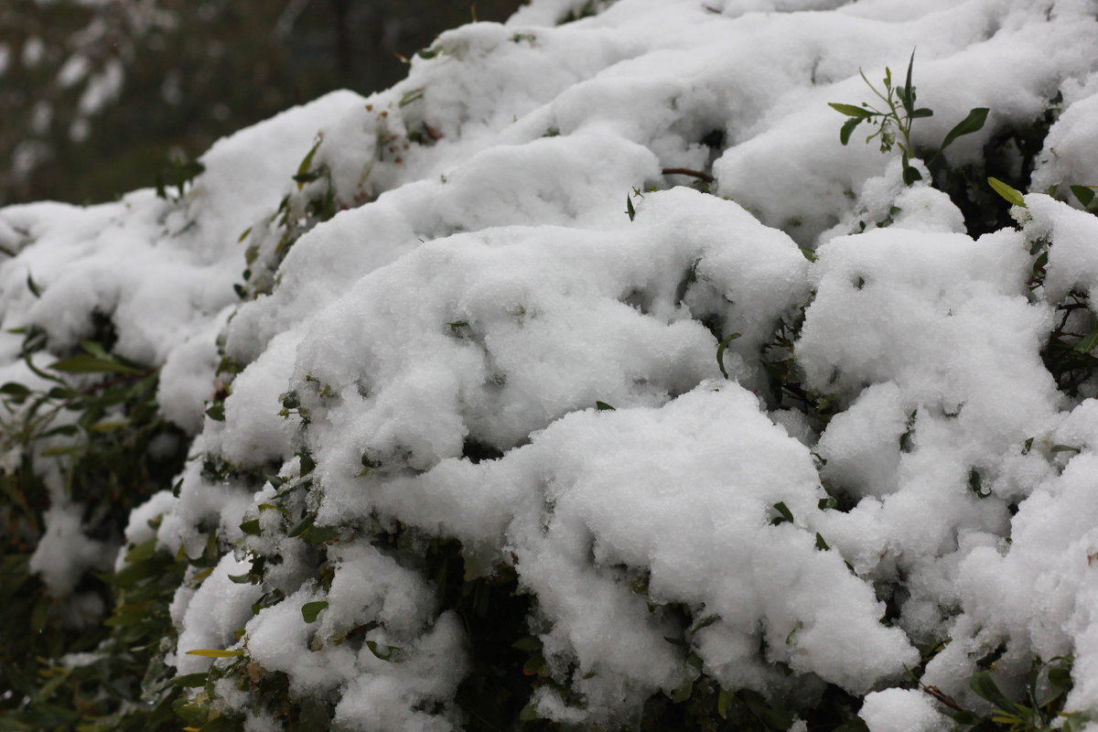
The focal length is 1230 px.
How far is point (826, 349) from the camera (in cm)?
51.2
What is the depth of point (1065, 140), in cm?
56.1
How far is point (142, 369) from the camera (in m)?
0.794
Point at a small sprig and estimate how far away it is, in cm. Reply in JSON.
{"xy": [900, 120], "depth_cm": 59.2}
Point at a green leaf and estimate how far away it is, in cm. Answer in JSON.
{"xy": [91, 366], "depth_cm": 75.5}
